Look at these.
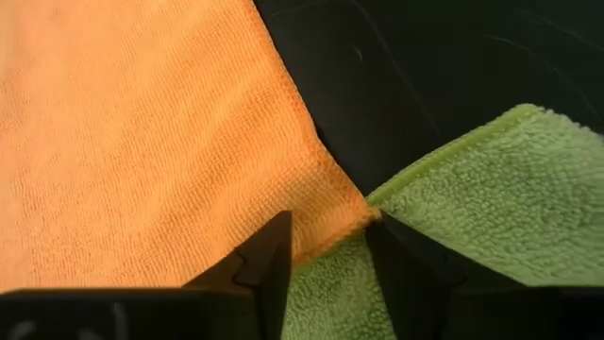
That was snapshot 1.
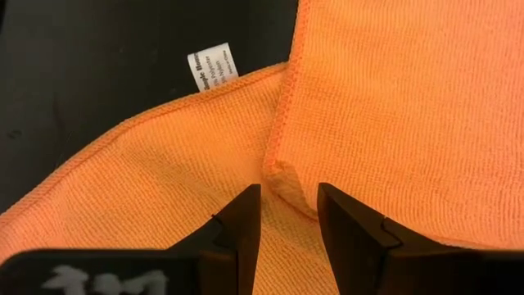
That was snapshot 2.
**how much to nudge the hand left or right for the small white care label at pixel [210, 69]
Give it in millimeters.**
About 36 millimeters left, I think.

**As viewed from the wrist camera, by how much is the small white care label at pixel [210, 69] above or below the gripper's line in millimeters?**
Roughly 47 millimeters up.

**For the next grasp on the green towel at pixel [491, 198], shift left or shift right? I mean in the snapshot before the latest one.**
Right, judging by the image.

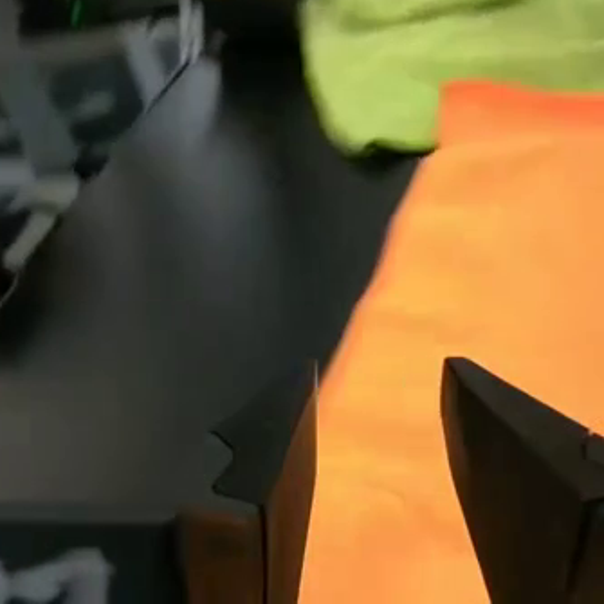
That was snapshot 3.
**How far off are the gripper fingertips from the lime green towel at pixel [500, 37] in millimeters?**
About 365 millimeters from the lime green towel at pixel [500, 37].

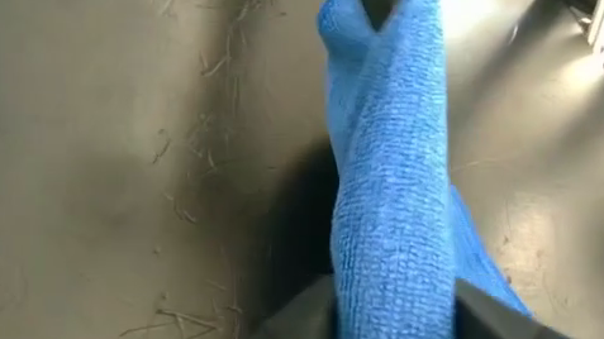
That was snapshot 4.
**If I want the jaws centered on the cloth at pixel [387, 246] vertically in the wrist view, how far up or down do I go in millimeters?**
Shift 21 millimeters up to line up.

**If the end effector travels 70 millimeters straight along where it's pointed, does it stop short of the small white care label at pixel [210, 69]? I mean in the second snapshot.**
No.

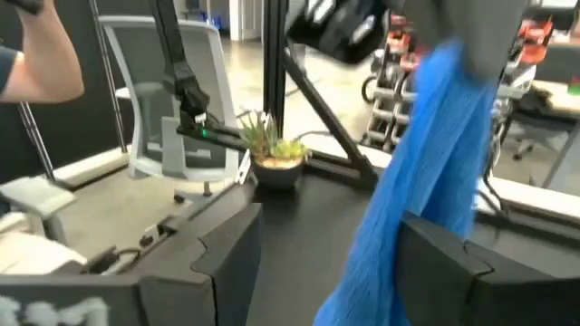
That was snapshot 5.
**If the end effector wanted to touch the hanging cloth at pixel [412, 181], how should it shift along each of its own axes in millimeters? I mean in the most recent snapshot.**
It needs 28 millimeters right, 18 millimeters up and 9 millimeters back.

